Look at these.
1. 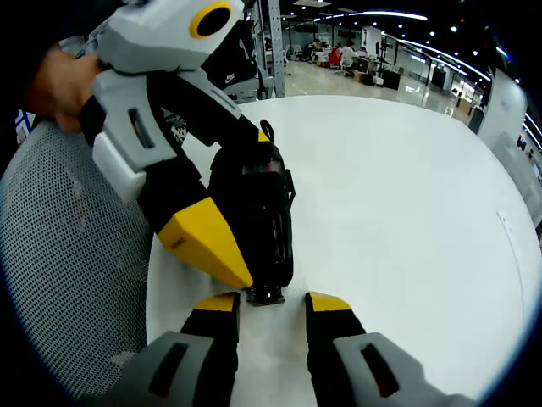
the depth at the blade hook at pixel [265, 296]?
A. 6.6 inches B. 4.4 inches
B. 4.4 inches

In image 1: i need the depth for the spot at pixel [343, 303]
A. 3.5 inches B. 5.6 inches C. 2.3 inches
A. 3.5 inches

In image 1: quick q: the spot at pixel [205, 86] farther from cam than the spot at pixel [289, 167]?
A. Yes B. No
B. No

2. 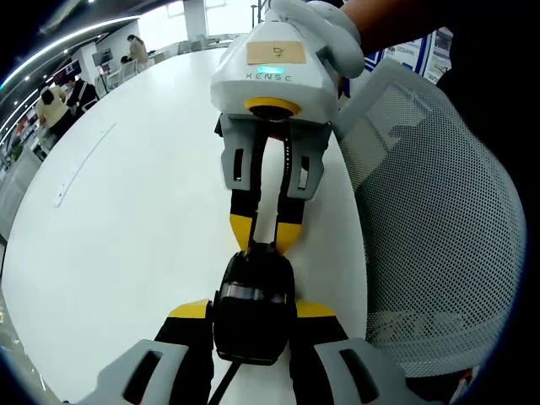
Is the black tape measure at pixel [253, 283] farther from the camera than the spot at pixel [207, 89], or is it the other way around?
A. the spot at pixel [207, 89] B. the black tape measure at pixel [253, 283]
A. the spot at pixel [207, 89]

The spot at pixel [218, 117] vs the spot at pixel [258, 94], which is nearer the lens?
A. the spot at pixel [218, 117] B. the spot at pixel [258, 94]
B. the spot at pixel [258, 94]

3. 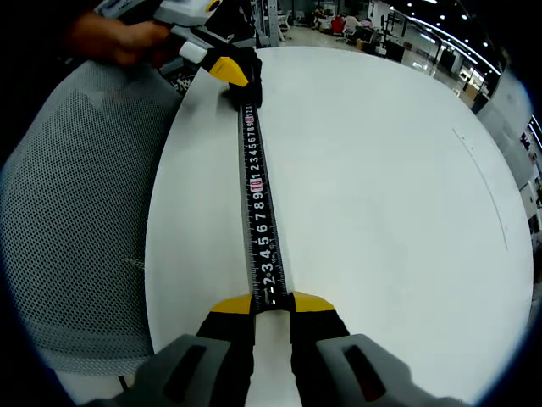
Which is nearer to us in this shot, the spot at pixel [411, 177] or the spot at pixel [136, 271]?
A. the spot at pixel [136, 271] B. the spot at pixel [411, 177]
A. the spot at pixel [136, 271]

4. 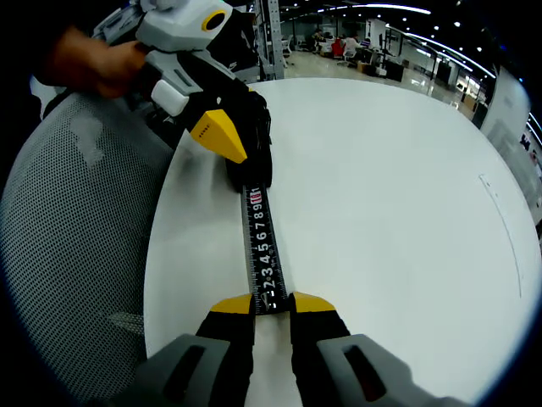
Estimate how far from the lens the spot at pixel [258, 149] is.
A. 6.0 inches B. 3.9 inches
A. 6.0 inches

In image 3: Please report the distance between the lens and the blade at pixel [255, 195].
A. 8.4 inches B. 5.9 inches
B. 5.9 inches

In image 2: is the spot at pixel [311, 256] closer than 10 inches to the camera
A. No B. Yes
B. Yes

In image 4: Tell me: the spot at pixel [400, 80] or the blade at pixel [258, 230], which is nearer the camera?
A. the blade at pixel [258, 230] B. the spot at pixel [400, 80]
A. the blade at pixel [258, 230]

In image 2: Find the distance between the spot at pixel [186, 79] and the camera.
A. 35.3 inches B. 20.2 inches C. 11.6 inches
B. 20.2 inches

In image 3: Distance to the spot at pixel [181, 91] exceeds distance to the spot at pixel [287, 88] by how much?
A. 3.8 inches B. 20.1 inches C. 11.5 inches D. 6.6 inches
B. 20.1 inches

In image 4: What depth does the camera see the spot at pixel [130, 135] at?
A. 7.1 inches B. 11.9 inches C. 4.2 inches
A. 7.1 inches

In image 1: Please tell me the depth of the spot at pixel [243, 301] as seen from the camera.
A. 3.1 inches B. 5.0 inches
B. 5.0 inches

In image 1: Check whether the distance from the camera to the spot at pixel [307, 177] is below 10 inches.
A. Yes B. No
A. Yes

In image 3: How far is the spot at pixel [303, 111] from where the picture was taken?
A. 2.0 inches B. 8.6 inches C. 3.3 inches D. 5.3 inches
B. 8.6 inches

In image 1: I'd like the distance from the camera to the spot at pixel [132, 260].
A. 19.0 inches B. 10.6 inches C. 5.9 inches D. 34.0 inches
C. 5.9 inches

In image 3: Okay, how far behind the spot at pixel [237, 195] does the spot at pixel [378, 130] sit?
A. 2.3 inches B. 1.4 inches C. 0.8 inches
B. 1.4 inches

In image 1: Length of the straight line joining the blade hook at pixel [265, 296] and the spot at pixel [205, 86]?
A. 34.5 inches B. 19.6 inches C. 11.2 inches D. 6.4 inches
D. 6.4 inches

